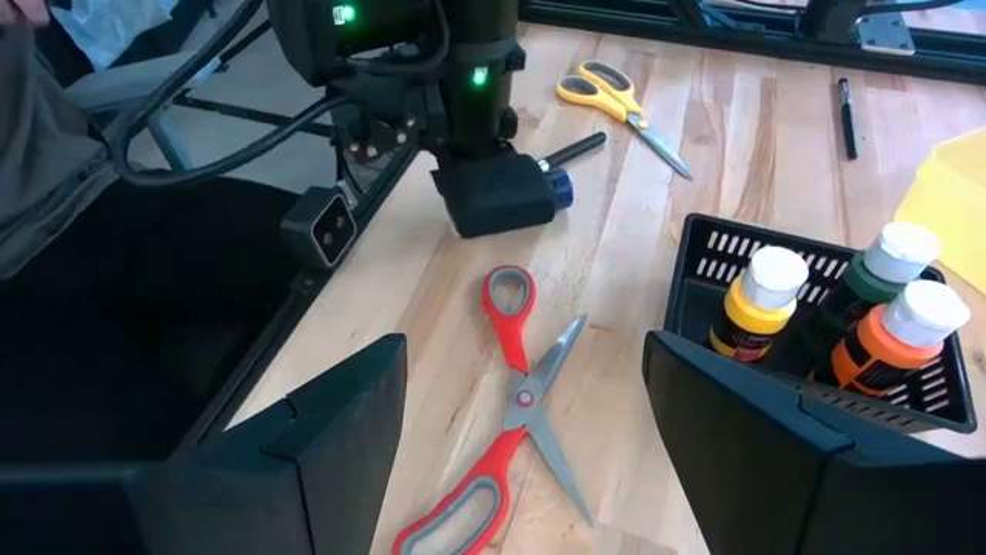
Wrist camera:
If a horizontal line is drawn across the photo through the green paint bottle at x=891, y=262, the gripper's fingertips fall below it.
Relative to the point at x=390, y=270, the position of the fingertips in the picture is lower.
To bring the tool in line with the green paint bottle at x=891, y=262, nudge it right.
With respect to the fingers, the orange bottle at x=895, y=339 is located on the right.
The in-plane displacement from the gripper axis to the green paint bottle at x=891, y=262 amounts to 201 mm right and 30 mm down.
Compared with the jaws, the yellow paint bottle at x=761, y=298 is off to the right.
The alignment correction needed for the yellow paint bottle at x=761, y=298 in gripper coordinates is 128 mm right and 45 mm down.
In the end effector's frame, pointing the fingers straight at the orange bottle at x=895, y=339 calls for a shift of 193 mm right and 62 mm down.
